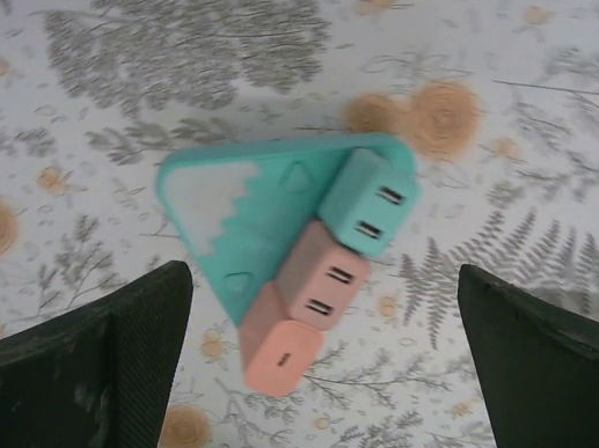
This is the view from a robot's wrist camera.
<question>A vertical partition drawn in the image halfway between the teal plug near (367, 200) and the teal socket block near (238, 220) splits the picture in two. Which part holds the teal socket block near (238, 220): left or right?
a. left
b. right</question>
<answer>a. left</answer>
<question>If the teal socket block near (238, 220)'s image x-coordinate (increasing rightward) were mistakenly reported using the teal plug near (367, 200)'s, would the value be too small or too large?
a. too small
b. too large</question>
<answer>b. too large</answer>
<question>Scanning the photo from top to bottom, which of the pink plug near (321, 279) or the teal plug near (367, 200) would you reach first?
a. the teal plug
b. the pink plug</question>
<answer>a. the teal plug</answer>
